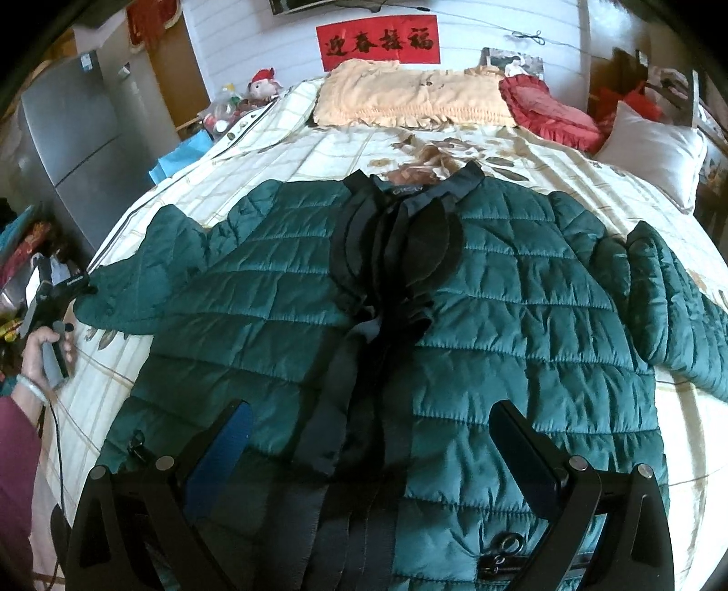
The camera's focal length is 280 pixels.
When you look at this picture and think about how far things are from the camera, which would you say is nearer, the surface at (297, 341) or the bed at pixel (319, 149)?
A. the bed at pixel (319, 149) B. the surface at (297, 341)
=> B
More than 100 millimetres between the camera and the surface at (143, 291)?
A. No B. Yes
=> B
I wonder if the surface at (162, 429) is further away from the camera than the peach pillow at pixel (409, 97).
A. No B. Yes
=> A
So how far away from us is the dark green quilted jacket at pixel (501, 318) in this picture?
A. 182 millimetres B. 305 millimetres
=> A
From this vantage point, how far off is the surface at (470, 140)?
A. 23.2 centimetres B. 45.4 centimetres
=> B
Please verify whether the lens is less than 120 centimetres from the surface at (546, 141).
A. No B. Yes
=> B
